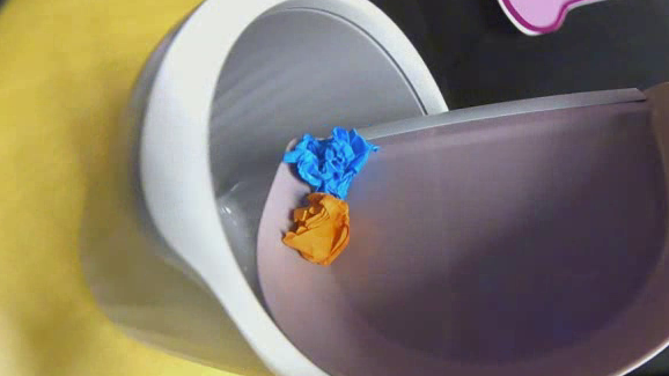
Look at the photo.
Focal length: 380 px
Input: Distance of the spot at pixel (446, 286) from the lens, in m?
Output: Estimated at 0.150 m.
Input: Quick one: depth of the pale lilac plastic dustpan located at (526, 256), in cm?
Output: 13.6 cm or so.
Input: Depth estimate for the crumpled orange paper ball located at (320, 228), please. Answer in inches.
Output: I'd estimate 7.1 in.
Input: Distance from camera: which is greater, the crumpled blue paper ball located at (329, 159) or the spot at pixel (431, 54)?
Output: The spot at pixel (431, 54) is further away.
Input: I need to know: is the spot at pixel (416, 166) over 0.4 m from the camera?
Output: no
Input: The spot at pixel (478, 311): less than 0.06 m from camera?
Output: no
